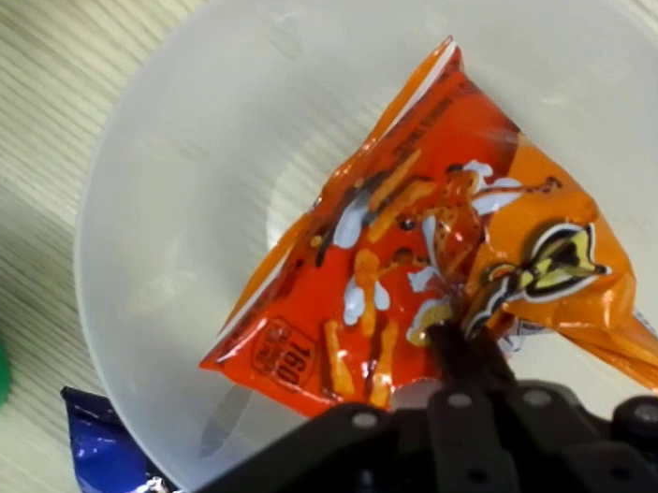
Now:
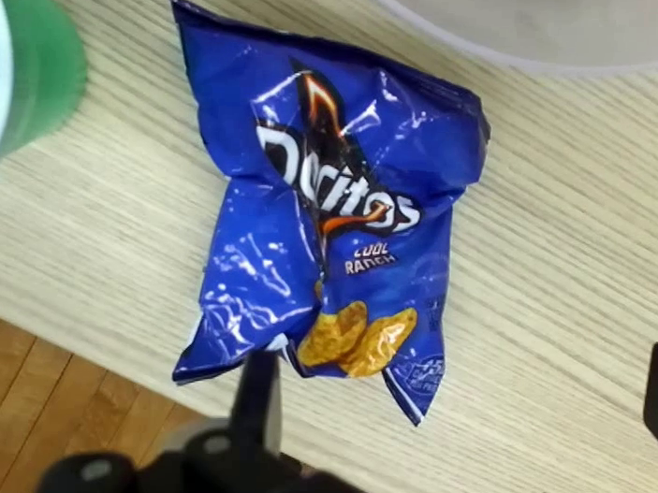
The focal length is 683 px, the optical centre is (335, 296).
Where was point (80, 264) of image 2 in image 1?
out of view
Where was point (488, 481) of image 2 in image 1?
out of view
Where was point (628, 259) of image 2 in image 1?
out of view
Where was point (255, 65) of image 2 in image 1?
[119, 463]
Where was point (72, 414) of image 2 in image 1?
hidden
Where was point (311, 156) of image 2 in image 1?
out of view
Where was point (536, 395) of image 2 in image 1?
out of view
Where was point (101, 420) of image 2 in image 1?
hidden
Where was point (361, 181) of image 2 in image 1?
out of view
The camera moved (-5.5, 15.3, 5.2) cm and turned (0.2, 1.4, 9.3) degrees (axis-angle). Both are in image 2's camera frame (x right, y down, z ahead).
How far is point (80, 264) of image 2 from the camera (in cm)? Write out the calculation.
In image 1: out of view, so can't triangulate
Depth by eye ≈ 28.4 cm
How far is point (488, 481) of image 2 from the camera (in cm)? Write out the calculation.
In image 1: out of view, so can't triangulate
Depth by eye ≈ 32.5 cm
